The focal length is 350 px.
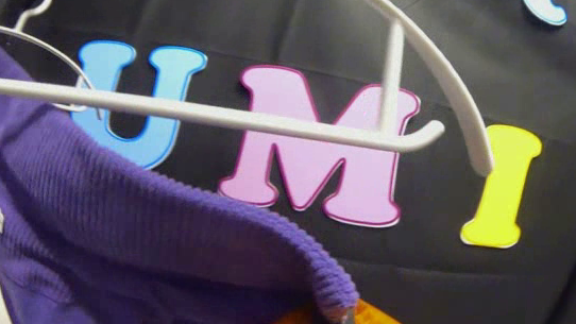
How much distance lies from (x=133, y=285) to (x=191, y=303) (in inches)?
1.41

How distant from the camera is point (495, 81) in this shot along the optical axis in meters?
0.629

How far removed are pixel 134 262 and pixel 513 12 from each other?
911mm

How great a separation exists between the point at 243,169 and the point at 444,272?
484 mm

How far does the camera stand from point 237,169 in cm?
64.3

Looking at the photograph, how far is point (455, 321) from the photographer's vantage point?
632mm

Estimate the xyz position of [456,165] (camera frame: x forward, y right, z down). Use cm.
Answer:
(63.6, 34.3, 1.1)

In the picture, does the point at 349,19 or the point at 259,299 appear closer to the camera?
the point at 259,299

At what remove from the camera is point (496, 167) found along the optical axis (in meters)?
0.632

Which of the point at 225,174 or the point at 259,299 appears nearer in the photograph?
the point at 259,299

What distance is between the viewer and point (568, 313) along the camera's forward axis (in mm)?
601

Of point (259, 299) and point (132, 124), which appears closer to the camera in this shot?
point (259, 299)

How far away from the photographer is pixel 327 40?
640 mm

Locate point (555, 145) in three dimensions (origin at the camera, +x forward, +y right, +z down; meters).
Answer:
(0.626, 0.630, -0.038)

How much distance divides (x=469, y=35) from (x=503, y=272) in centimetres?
62.6

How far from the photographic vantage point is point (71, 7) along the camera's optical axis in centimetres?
65.8

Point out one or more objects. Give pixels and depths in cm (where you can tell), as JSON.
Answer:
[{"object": "cloth", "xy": [74, 265], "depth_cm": 15.7}, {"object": "hanger", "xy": [190, 21]}]

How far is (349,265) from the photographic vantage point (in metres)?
0.638
